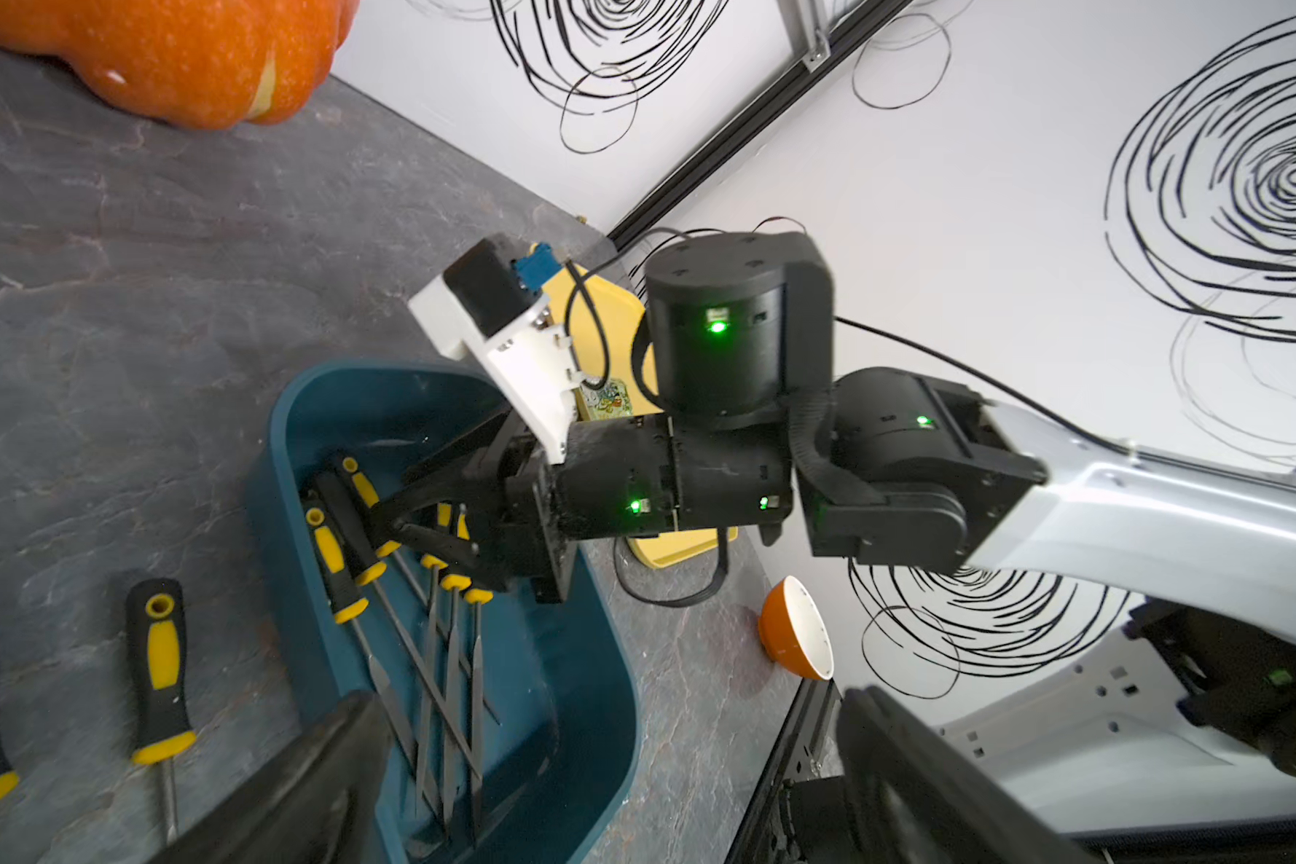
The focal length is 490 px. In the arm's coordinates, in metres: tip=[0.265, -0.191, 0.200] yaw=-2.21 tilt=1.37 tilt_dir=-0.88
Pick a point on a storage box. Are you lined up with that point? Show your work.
Storage box: at (279, 476)
Where the gripper would land if lowered vertically: (224, 828)
Offset right in the picture ≈ -0.053 m, ignoring height (the point only appears right of the landing spot because of the viewpoint)
Offset up in the picture ≈ 0.094 m
Picture right, in the arm's axes = (cos(yaw), sin(yaw)) = (cos(-2.21), sin(-2.21)) = (-0.597, -0.803)
Picture up, in the arm's axes = (-sin(yaw), cos(yaw)) = (0.803, -0.597)
Move = offset right × picture right + offset up × picture up = -0.053 × (-0.597, -0.803) + 0.094 × (0.803, -0.597) = (0.107, -0.014) m
New position = tip + move = (0.265, -0.191) + (0.107, -0.014) = (0.372, -0.205) m
Distance to move = √(0.107² + (-0.014)²) = 0.108 m
Lined up (within 0.02 m)? 0.108 ≥ 0.02, so no
